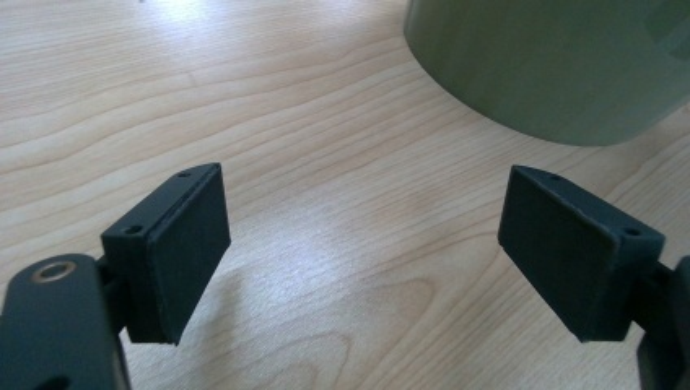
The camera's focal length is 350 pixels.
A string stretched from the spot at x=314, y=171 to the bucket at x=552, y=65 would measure 111 mm.
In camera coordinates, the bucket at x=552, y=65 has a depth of 150 mm.
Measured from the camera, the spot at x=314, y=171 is 147 mm away.
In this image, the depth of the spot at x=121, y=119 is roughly 146 mm.
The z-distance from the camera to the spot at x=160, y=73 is 165 mm.
